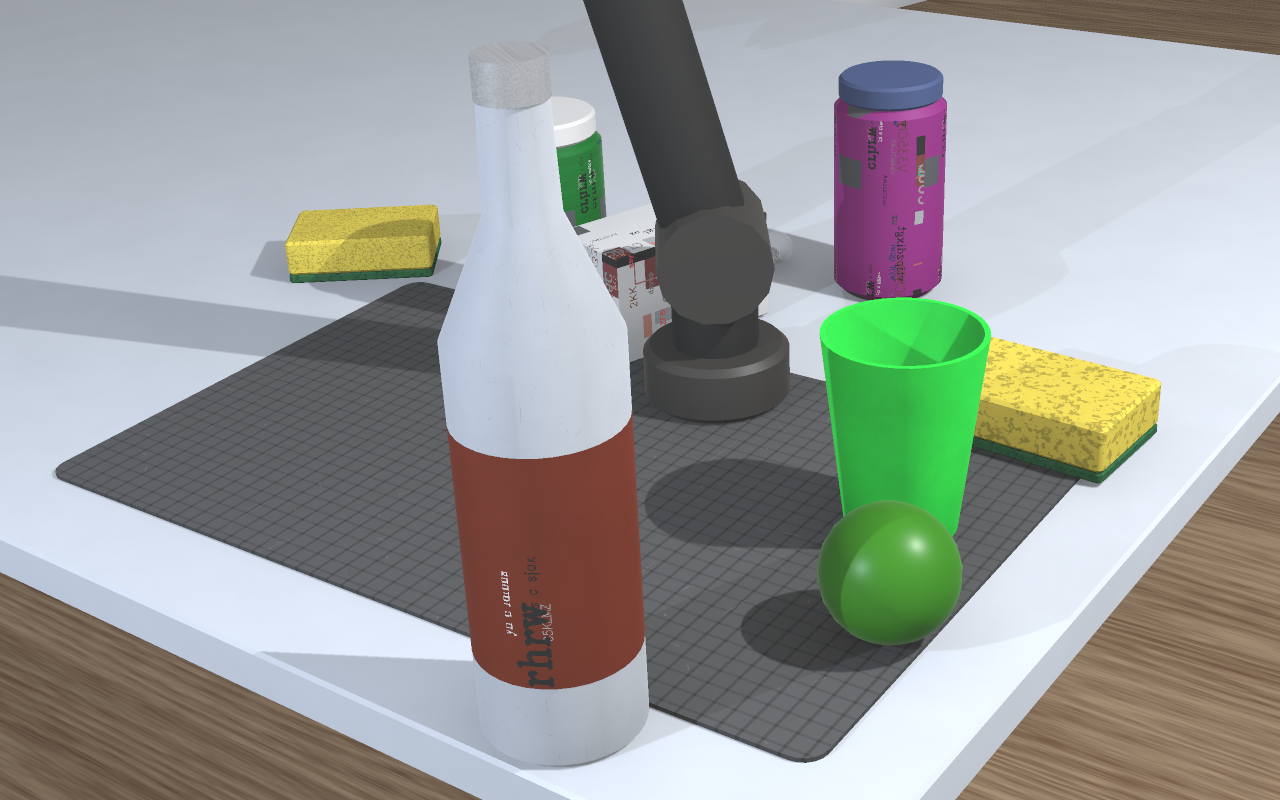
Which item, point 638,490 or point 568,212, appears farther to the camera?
point 568,212

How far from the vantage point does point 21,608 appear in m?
2.032

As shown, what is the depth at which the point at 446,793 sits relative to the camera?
1696mm

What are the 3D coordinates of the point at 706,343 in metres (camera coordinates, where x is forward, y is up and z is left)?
(1.012, 0.033, -0.039)

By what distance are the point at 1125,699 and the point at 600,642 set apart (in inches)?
46.75

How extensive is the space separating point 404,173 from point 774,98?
0.357m

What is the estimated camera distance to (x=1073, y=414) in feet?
3.072

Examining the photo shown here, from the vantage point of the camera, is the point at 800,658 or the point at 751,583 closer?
the point at 800,658

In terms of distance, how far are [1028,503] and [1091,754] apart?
866 millimetres

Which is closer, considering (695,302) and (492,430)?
(492,430)

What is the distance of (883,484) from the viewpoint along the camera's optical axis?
34.01 inches

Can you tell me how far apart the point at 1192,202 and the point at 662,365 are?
51.0cm

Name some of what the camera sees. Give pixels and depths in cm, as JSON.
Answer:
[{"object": "bottle", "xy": [541, 446], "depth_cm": 67.5}, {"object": "ball", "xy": [889, 573], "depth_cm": 77.3}]

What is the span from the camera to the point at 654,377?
3.361ft

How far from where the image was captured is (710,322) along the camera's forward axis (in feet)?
3.260

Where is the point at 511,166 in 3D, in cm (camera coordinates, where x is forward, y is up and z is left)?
(64.8, 8.7, 4.8)

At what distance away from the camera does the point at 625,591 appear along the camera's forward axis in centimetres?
72.5

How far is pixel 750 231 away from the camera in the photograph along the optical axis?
969mm
